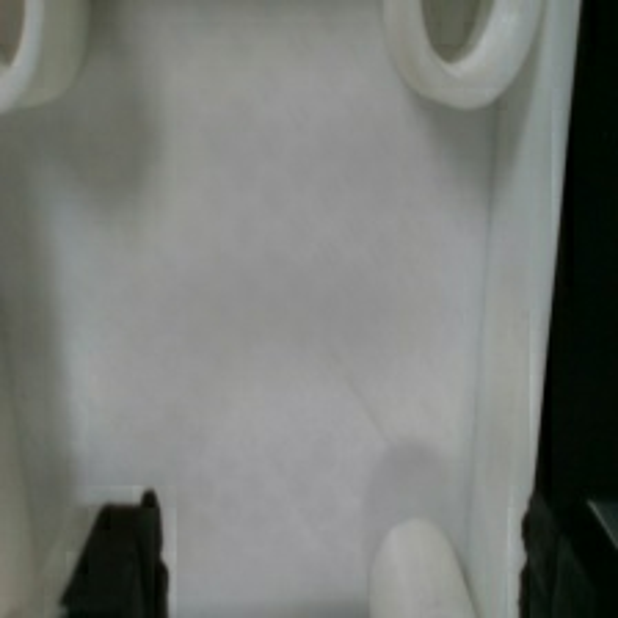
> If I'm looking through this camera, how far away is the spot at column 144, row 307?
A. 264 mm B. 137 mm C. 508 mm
B
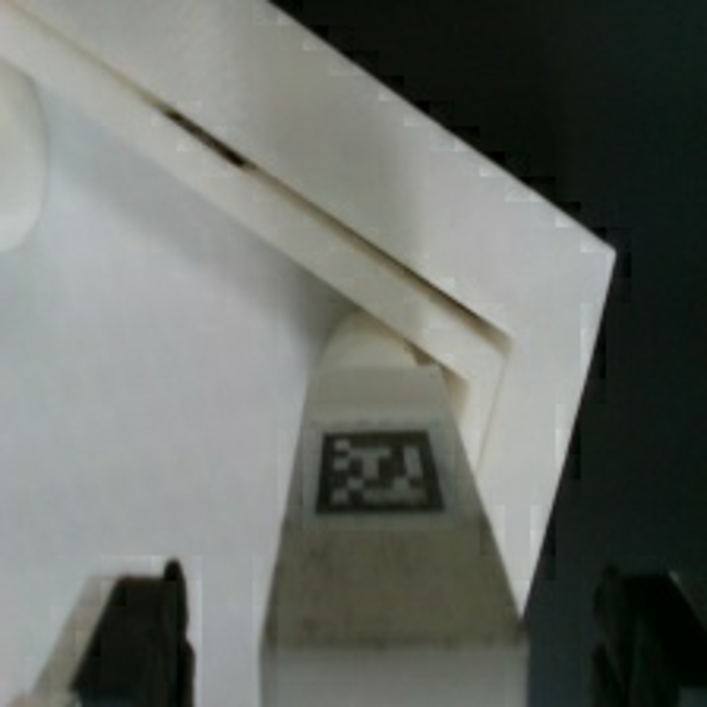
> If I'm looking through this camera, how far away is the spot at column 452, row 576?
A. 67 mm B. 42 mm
A
